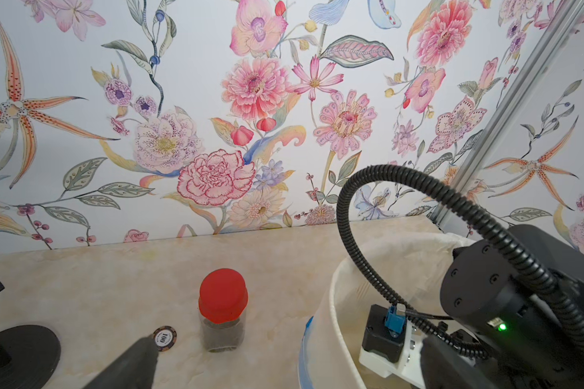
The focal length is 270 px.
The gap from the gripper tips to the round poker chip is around 44.2 cm.
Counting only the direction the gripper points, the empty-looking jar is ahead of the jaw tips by 21.8 cm.
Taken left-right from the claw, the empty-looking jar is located 9.4 cm left.
